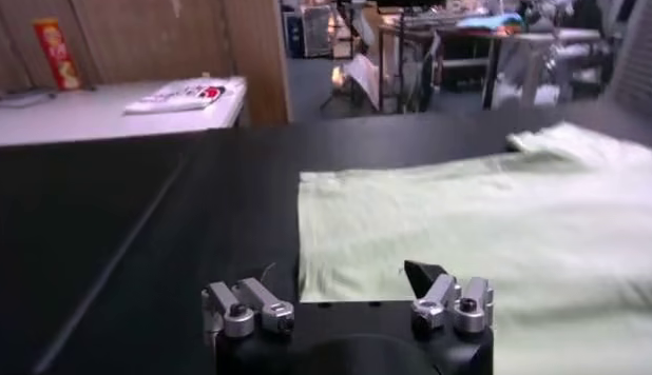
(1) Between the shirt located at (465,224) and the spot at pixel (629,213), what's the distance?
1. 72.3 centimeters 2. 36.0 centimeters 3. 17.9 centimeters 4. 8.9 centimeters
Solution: 3
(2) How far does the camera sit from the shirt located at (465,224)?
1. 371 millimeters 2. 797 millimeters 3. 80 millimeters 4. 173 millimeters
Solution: 1
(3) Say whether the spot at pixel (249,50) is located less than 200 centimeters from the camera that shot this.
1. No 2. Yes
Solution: 2
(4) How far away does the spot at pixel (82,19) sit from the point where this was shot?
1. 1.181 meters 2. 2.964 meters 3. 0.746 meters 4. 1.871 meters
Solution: 1
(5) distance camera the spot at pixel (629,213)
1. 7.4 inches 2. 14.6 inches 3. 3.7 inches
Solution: 2
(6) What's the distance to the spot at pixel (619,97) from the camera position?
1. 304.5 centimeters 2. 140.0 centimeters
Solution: 2
